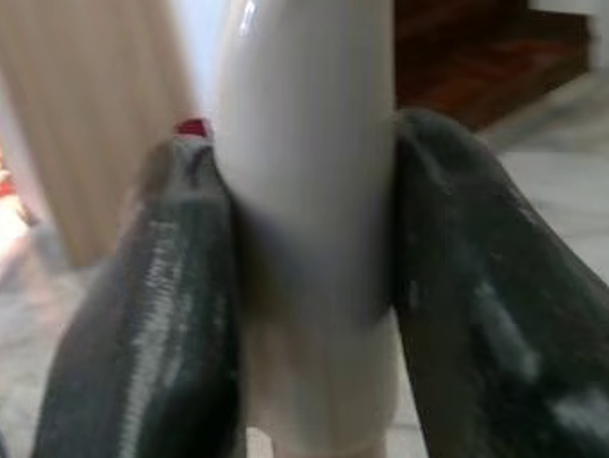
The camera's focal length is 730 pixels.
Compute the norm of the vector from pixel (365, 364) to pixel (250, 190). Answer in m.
It comes to 0.030 m.

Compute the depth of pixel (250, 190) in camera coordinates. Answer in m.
Its depth is about 0.079 m.

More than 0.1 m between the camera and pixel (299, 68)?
No

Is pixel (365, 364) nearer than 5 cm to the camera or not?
No

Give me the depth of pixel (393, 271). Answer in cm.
Close to 8.7 cm.

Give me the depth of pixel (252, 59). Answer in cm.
7.4 cm, roughly.

